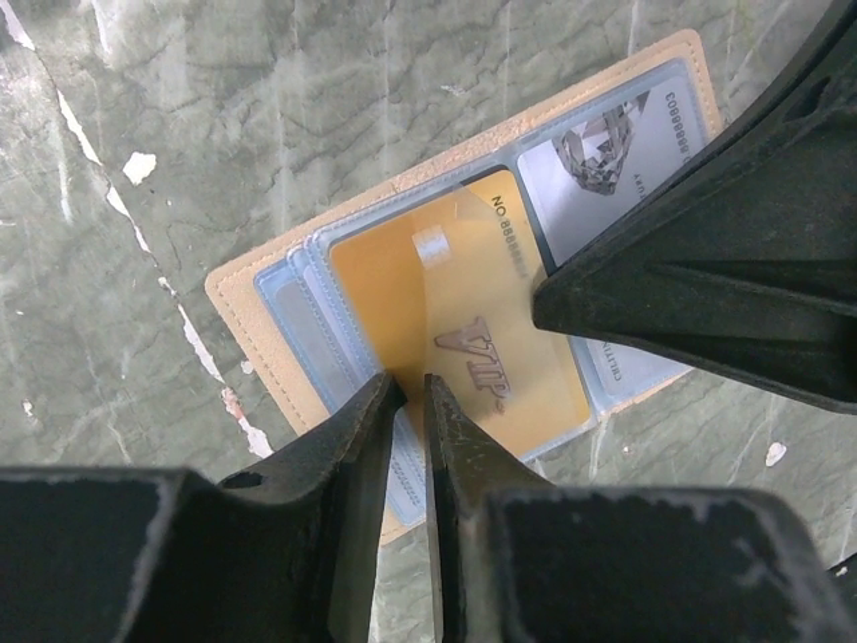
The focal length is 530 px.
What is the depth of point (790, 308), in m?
0.12
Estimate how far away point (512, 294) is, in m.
0.16
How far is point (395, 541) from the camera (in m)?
0.18
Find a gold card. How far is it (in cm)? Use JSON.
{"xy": [438, 280], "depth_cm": 15.8}
